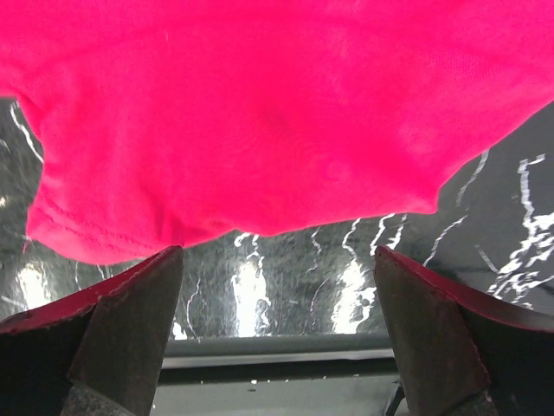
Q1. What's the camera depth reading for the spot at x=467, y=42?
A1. Approximately 0.125m

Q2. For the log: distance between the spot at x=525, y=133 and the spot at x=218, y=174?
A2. Approximately 0.146m

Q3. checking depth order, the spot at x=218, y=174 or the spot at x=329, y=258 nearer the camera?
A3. The spot at x=218, y=174

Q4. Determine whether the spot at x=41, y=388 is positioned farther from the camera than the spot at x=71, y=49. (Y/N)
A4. N

